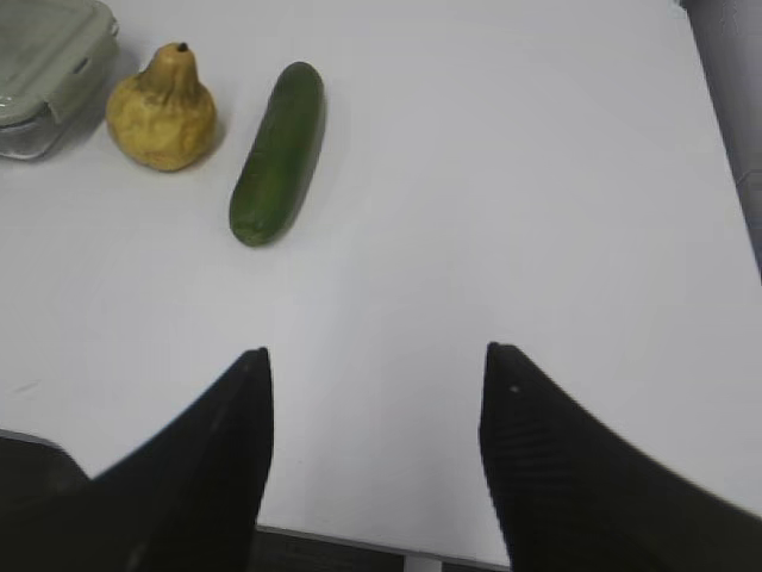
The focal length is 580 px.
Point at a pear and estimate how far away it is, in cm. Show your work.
Position in the image: (162, 110)
Endpoints: (112, 137), (207, 90)
Apparent size = √((207 − 112)² + (137 − 90)²) = 106 px
Actual size ≈ 7.1 cm
Distance = focal length × actual size ÷ apparent size = 580 × 7.1 ÷ 106 = 38.8 cm
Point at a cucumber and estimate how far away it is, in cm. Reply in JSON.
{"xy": [276, 150], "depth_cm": 40.0}
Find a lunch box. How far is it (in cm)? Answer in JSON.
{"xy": [42, 72], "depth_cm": 38.9}
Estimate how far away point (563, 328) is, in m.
0.393
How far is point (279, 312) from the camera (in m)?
0.374
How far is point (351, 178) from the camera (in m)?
0.448
